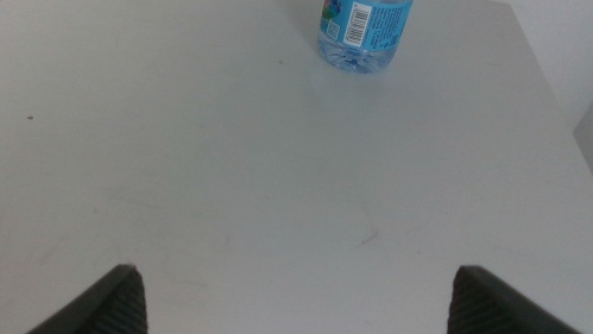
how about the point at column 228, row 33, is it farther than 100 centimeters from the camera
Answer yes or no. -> No.
